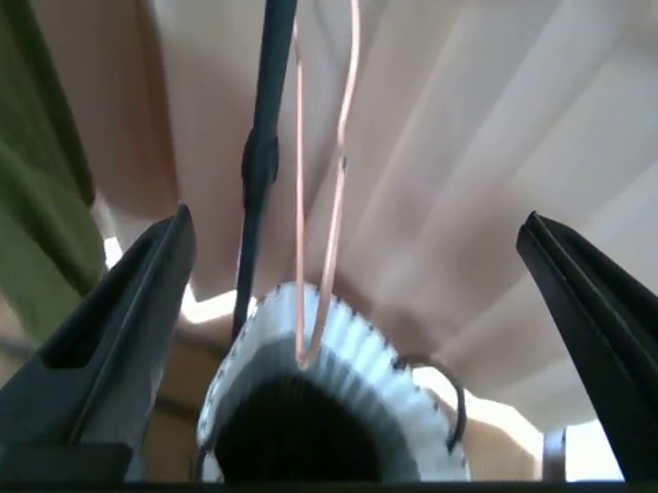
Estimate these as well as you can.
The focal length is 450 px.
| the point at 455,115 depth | 54.9 centimetres. |
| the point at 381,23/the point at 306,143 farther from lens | The point at 306,143. |
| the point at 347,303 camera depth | 100.7 centimetres. |
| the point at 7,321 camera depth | 106.0 centimetres. |
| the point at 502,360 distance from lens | 100.1 centimetres. |
